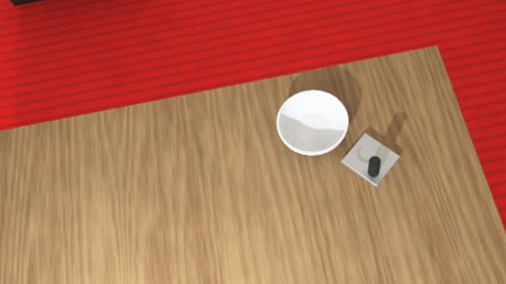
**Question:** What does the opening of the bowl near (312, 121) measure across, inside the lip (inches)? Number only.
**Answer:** 4.7

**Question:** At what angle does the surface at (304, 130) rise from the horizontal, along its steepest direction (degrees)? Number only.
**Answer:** 0

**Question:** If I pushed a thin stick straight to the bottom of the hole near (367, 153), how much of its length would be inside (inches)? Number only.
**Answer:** 0.2

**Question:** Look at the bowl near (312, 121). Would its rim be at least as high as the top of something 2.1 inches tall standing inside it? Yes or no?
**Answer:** no

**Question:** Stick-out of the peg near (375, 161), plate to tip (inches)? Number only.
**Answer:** 1.7

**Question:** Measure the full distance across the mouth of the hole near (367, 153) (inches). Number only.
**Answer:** 1.3

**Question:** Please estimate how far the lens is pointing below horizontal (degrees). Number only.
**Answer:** 63

